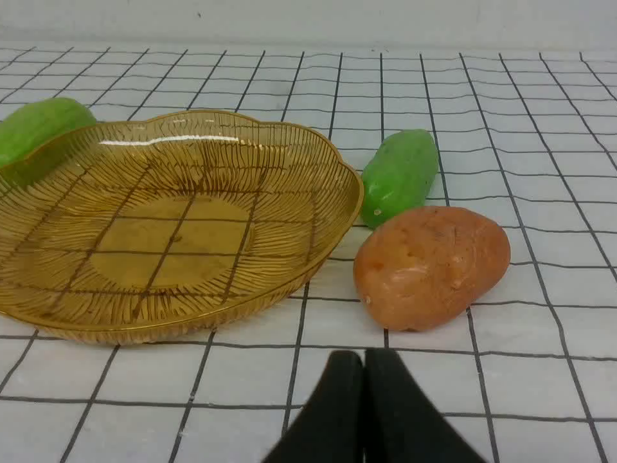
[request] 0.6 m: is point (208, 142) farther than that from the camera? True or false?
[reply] false
